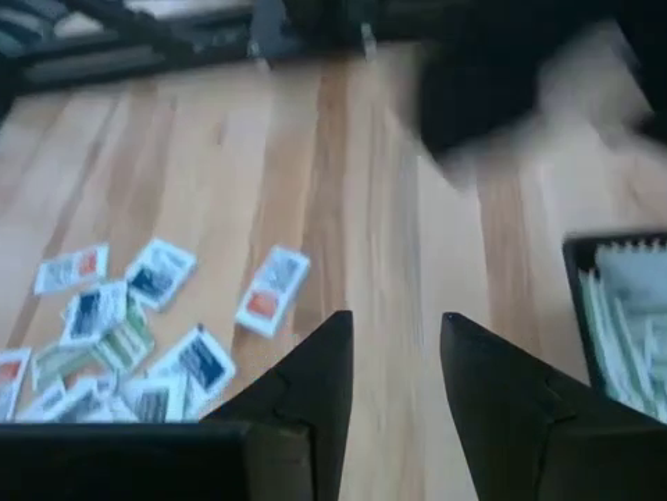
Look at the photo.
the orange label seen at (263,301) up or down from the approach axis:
down
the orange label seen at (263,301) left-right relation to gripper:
left
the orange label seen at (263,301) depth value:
32.1 cm
